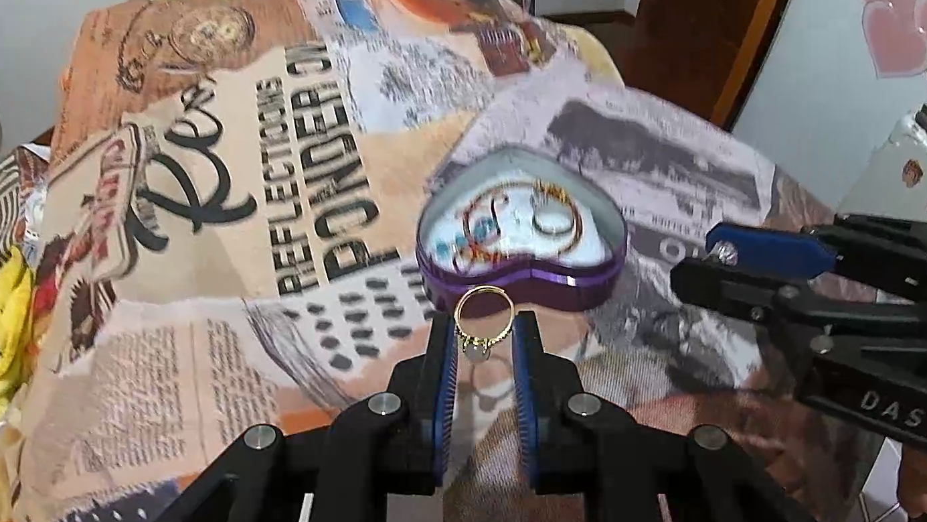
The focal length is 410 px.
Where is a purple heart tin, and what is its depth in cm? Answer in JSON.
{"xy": [558, 285], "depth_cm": 18.1}
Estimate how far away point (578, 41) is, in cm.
54.7
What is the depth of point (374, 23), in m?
0.562
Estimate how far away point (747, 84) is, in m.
1.020
